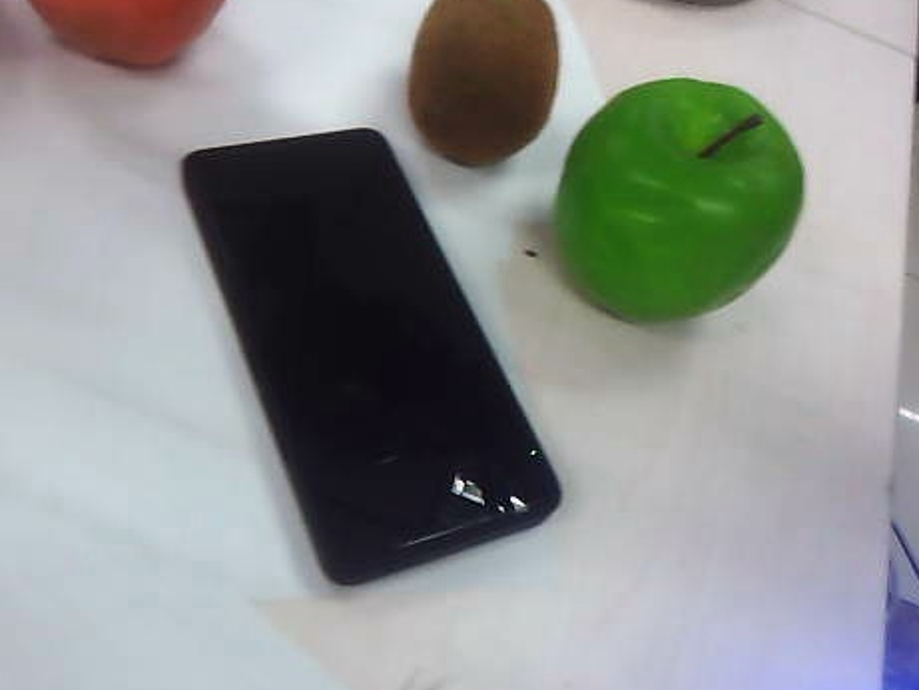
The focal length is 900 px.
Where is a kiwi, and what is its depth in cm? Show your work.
Pixel: (487, 46)
Edges: (411, 70), (557, 70)
Size in pixels = 557 - 411 = 146 px
Actual size ≈ 5.4 cm
Depth = focal length × actual size / size in pixels = 900 × 5.4 / 146 = 33.3 cm
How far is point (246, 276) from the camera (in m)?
0.303
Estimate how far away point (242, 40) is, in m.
0.373
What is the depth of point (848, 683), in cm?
28.6
